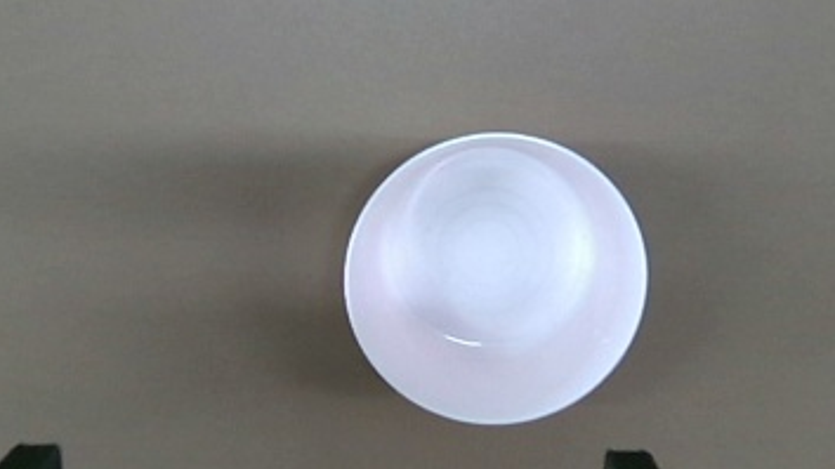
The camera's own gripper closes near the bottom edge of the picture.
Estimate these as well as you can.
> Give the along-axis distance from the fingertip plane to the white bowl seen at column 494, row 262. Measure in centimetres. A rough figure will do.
It's 24 cm.
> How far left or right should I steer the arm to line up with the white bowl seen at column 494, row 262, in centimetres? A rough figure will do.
About 5 cm to the right, I think.
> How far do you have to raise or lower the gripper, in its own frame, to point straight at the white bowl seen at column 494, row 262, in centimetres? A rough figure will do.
Shift 2 cm down.
